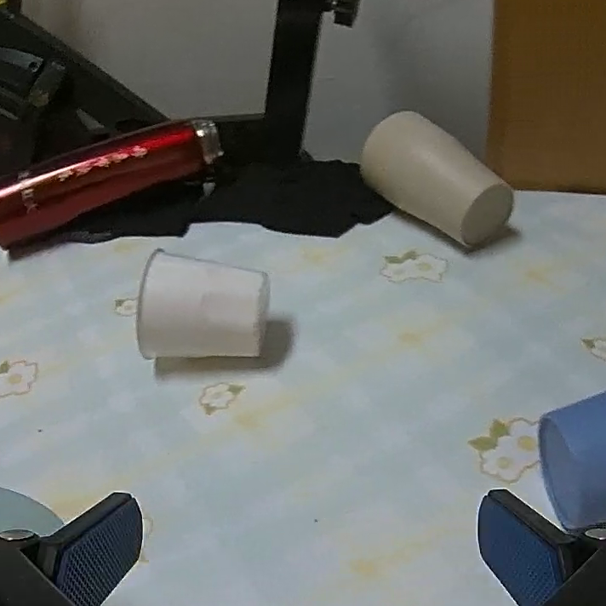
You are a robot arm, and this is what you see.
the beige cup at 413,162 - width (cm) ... 6.4
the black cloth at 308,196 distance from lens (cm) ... 50.5
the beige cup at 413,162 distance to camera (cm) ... 44.6
